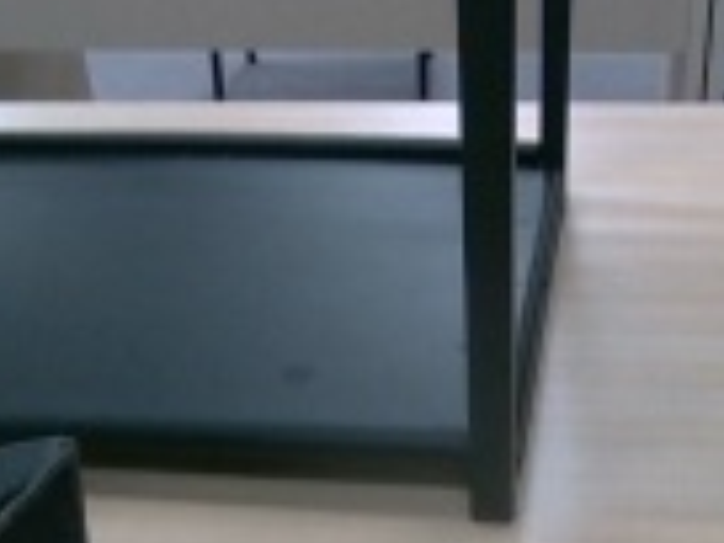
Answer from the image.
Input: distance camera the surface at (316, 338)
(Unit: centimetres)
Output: about 33.6 cm
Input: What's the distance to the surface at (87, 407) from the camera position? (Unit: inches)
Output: about 12.3 in
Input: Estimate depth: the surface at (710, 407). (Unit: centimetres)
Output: about 30.9 cm
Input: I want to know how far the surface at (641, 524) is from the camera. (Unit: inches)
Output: about 10.5 in
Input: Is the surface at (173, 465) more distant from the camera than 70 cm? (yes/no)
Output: no
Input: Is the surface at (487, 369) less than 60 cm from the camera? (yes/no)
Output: yes
